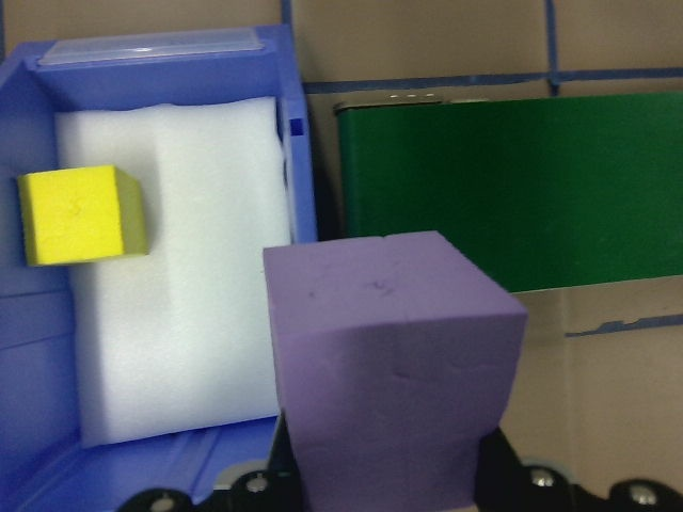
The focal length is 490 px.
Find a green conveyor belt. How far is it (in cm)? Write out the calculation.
Pixel: (556, 191)
Opposite edges: (510, 101), (519, 290)
Size in the image = sqrt((519 - 510)^2 + (290 - 101)^2) = 189 px
Physical size: about 14.5 cm
Distance = focal length * physical size / size in the image = 490 * 14.5 / 189 = 37.6 cm
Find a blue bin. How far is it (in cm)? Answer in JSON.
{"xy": [48, 474], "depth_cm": 32.8}
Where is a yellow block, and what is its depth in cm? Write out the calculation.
Pixel: (81, 213)
Opposite edges: (77, 168), (88, 261)
Size in the image = sqrt((88 - 77)^2 + (261 - 168)^2) = 94 px
Physical size: about 6.1 cm
Distance = focal length * physical size / size in the image = 490 * 6.1 / 94 = 31.8 cm
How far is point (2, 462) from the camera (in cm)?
28.5
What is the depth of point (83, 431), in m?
0.377
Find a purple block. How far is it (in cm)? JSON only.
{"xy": [397, 340], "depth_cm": 11.0}
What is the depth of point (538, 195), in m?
0.380
